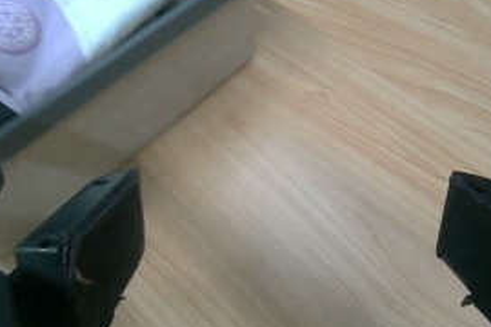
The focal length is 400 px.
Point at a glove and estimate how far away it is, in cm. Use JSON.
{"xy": [59, 8], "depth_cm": 23.6}
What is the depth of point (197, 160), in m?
0.266
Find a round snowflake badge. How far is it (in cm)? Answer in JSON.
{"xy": [8, 20], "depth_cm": 22.8}
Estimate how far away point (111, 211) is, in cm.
8.1
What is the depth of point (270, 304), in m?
0.219
